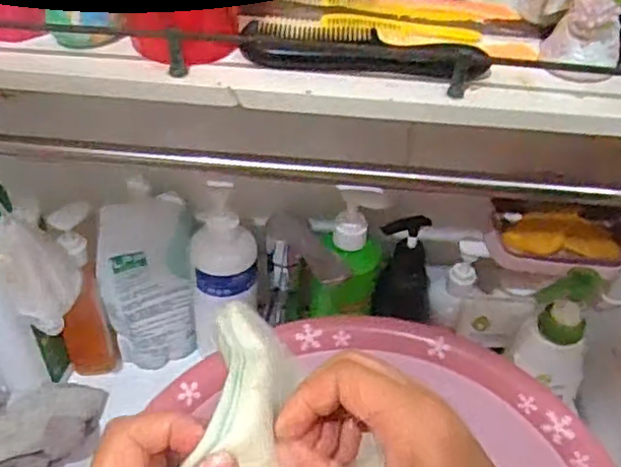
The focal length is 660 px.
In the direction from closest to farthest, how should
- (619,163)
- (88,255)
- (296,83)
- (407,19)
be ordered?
(296,83), (407,19), (619,163), (88,255)

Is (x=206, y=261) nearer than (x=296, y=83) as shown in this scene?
No

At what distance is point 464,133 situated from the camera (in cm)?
61.0

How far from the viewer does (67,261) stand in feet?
1.981

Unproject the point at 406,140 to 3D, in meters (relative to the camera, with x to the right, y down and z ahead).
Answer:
(0.088, -0.086, 0.609)

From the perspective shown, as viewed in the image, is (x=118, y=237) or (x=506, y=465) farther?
(x=118, y=237)

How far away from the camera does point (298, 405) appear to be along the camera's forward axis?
300 mm

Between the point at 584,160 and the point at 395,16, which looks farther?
the point at 584,160

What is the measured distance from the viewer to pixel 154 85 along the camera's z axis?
447 mm

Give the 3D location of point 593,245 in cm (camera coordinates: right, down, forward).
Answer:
(25.9, 1.1, 60.4)

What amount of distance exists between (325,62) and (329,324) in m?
0.235

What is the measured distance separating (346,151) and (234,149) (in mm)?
111

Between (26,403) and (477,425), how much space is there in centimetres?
41.9

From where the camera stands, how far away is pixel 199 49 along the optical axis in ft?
1.533

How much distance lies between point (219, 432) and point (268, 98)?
9.45 inches

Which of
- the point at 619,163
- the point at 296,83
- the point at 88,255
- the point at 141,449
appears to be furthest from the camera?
the point at 88,255

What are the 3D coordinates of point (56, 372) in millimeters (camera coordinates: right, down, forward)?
(-262, 143, 679)

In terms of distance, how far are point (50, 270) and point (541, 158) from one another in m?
0.454

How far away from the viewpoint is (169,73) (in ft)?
1.464

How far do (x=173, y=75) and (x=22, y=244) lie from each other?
0.204m

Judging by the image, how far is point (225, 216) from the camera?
61.1cm

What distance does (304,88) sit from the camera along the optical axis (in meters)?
0.448

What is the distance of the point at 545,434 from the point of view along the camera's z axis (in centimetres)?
51.7
